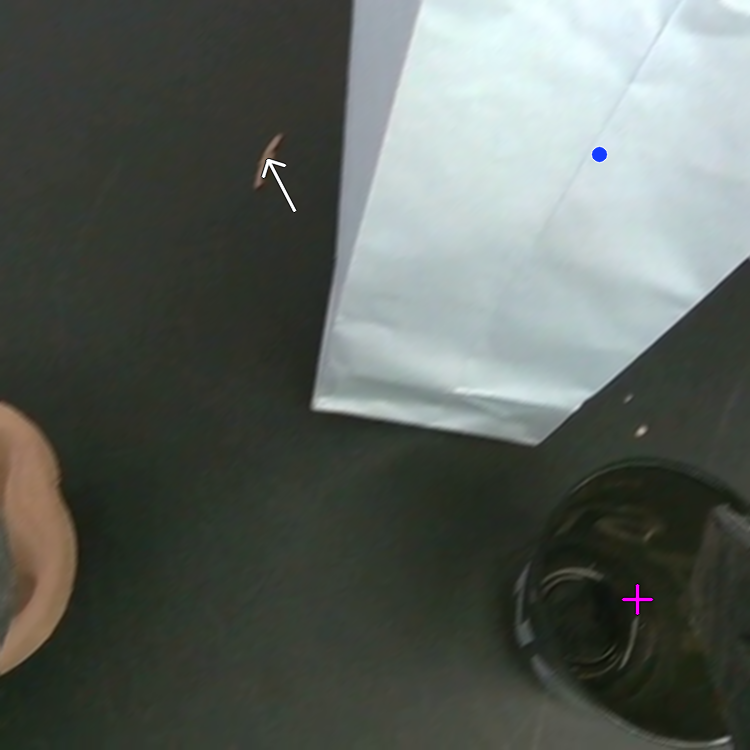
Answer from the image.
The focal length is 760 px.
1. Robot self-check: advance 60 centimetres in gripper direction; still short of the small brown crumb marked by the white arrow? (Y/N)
N.
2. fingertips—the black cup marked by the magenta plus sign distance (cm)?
27.0 centimetres.
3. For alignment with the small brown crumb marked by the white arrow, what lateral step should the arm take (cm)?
Left 5.3 centimetres.
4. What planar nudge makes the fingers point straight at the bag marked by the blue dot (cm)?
Right 6.3 centimetres, up 1.8 centimetres.
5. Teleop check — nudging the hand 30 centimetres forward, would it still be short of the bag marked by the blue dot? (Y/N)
N.
